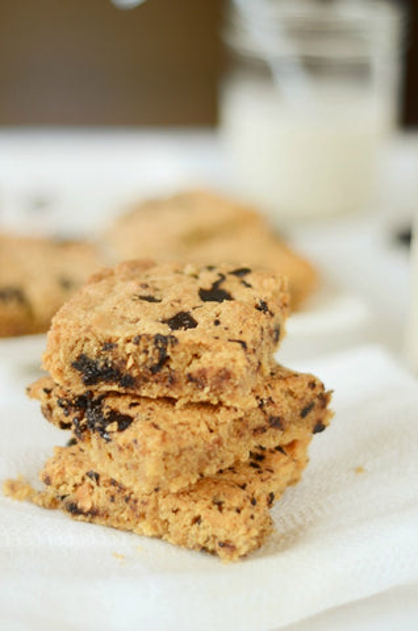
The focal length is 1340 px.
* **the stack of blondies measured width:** 0.077 meters
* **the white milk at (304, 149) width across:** 0.074 meters
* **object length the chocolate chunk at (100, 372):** 0.015 meters
